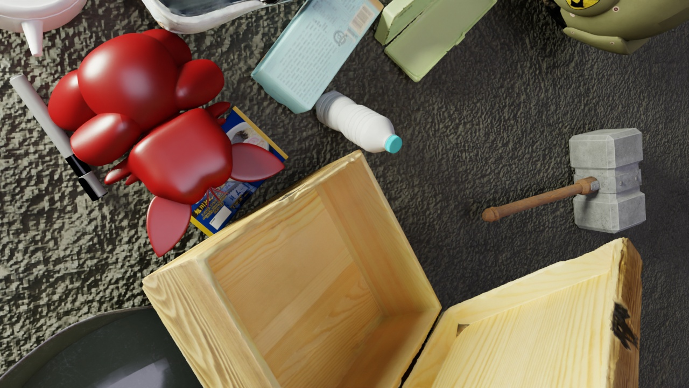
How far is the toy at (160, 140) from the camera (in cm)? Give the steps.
Edges: (64, 75), (180, 240)
Real span: about 20.1 cm
Span in the image = sqrt((180 - 64)^2 + (240 - 75)^2) = 202 px
Focal length: about 490 px
Distance = focal length * real span / span in the image = 490 * 20.1 / 202 = 48.8 cm
